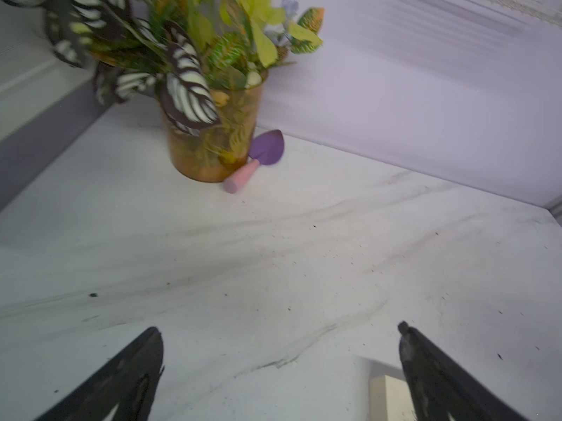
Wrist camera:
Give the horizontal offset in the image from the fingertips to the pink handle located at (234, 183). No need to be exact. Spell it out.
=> left eighty-three millimetres
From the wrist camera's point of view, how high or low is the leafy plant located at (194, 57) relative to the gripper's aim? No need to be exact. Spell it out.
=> up one hundred three millimetres
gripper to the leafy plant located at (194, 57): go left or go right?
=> left
